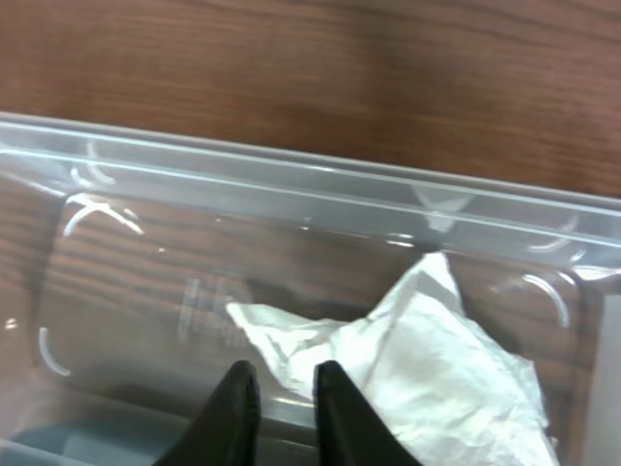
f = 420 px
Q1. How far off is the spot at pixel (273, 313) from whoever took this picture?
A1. About 21.8 cm

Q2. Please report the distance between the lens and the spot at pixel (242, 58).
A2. About 25.5 cm

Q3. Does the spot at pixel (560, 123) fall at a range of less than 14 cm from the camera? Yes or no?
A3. No

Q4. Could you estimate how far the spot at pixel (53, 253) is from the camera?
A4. About 24.3 cm

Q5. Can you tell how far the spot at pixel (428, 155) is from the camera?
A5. About 23.8 cm

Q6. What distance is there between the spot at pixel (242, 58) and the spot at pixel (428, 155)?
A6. About 12.6 cm

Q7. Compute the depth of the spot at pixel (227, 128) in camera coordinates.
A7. About 24.8 cm

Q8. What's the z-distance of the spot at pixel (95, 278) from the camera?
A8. About 23.9 cm

